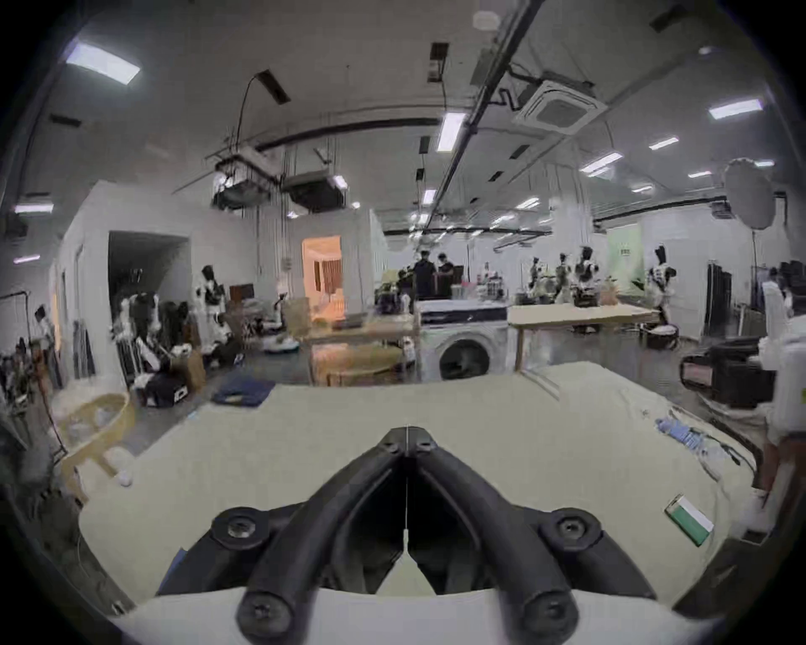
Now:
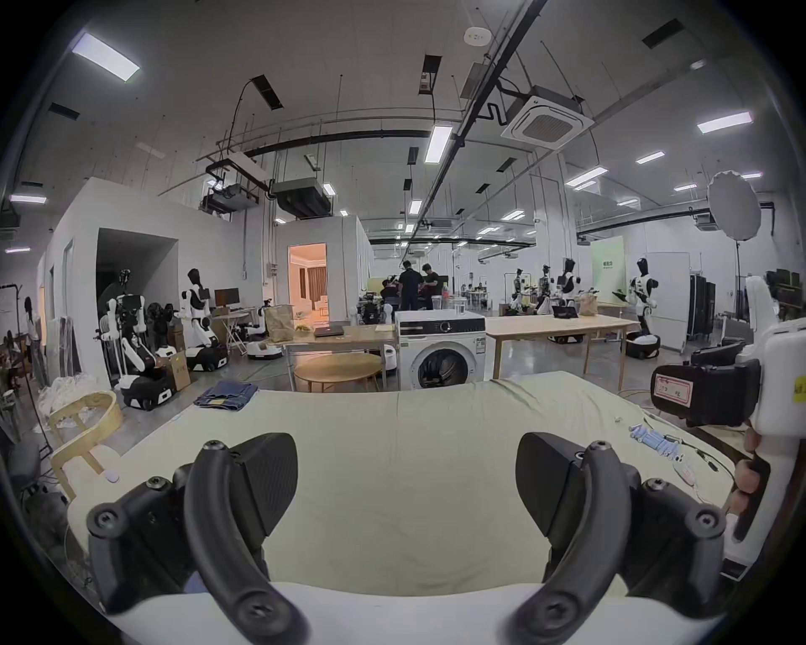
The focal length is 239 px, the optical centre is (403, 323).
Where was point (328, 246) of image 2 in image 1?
[342, 239]
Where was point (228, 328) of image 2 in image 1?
[244, 323]
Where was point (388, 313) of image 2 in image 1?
[406, 304]
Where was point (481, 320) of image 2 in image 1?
[503, 310]
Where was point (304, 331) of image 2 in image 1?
[322, 324]
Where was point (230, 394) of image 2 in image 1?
[247, 390]
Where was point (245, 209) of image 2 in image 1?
[257, 205]
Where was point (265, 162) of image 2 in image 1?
[275, 157]
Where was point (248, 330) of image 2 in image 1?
[264, 325]
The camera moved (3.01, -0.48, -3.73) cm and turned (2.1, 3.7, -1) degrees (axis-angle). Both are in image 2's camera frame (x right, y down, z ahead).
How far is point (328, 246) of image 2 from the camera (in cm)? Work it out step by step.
Match in image 1: (342, 239)
Lens distortion: small
Without the rotation = (342, 239) rotated by (-2.1, -3.7, 1) degrees = (328, 246)
Disparity in x = 328 - 328 = 0 px, too small to triangulate
Depth by eye: about 603.3 cm
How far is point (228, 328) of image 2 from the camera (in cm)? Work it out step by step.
Match in image 1: (244, 323)
Lens distortion: too large to triangulate
Depth by eye: about 367.4 cm
